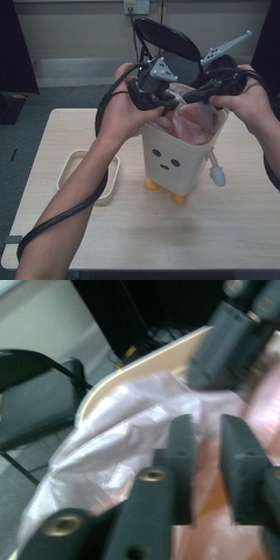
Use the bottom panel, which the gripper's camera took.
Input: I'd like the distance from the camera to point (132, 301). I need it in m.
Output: 1.415 m.
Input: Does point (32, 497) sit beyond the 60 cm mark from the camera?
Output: Yes.
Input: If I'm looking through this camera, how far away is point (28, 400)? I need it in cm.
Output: 116.6 cm.
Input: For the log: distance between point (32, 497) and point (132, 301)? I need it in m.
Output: 1.168 m.
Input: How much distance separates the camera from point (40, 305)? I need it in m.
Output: 1.558 m.
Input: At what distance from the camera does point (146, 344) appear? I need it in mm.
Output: 1679 mm.
